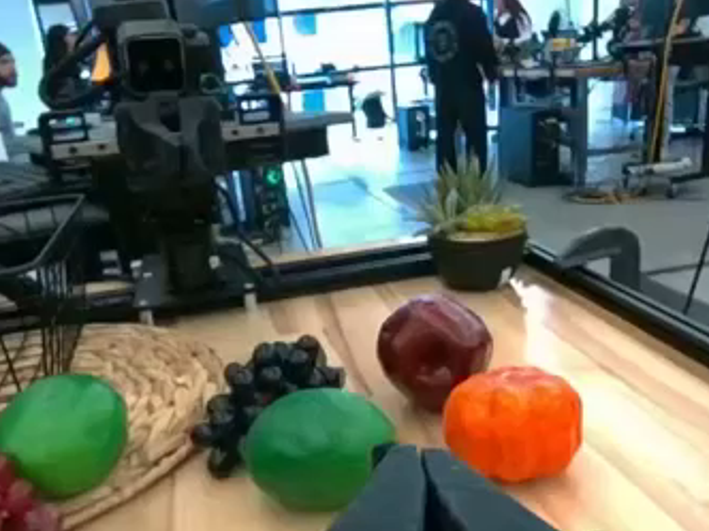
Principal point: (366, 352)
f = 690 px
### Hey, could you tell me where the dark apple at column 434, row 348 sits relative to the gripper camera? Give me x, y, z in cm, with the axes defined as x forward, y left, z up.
(45.4, -5.0, 0.5)

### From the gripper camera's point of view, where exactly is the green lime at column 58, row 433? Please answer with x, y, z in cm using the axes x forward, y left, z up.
(37.6, 16.3, -4.3)

